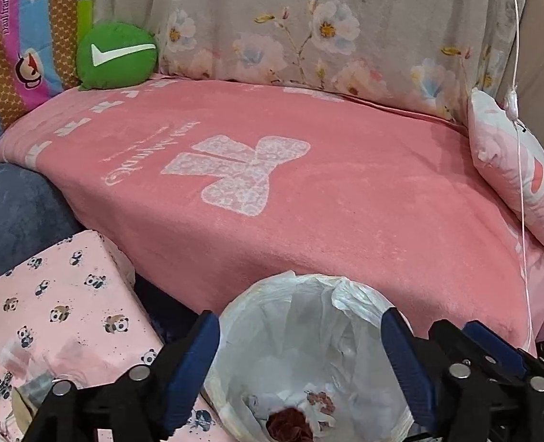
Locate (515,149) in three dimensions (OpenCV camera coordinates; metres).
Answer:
(0.482, -0.154, 0.432)

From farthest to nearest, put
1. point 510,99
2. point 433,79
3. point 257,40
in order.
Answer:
point 257,40, point 433,79, point 510,99

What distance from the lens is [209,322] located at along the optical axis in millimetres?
118

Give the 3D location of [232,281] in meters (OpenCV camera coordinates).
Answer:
(-0.062, 0.092, 0.446)

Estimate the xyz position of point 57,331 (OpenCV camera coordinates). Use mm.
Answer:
(-290, 139, 295)

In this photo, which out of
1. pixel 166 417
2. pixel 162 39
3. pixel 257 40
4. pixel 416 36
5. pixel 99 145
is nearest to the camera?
pixel 166 417

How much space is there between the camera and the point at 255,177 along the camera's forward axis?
19.64 inches

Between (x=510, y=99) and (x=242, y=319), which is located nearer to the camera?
(x=242, y=319)

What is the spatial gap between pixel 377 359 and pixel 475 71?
797 mm

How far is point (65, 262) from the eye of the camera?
38.6 cm

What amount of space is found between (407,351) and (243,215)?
1.153ft

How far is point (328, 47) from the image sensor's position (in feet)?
2.530

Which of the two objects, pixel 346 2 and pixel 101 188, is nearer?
pixel 101 188

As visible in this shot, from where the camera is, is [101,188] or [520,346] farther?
[101,188]

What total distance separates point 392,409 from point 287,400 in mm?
185

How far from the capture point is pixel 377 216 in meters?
0.443

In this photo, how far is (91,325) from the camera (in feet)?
1.022

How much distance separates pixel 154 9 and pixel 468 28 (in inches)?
42.59

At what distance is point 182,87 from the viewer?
0.910 meters

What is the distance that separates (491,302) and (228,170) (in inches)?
18.86

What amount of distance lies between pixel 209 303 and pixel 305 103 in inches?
23.85

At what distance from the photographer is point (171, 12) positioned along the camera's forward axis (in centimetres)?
83.7

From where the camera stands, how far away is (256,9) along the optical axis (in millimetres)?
755
